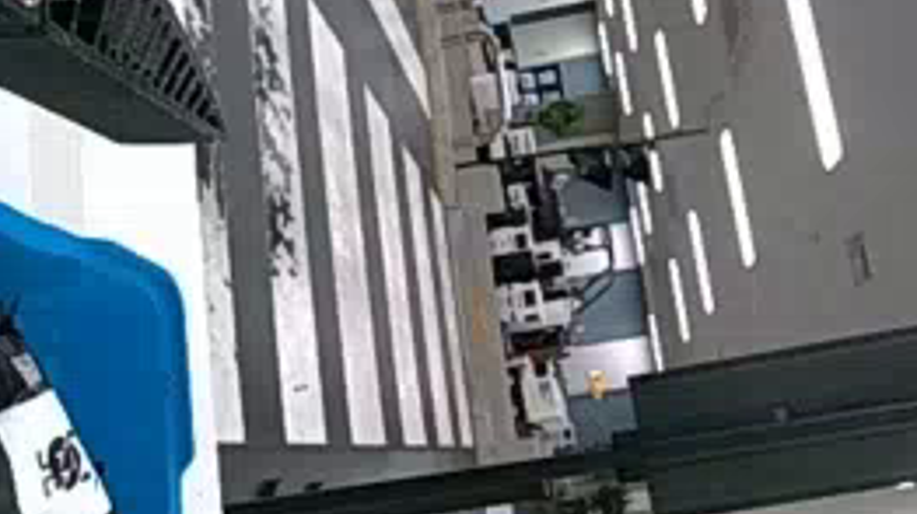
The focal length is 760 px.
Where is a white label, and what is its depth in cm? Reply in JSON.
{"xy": [57, 477], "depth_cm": 34.4}
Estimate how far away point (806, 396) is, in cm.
166.0
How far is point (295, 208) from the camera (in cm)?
311.0
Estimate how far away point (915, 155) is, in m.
3.495
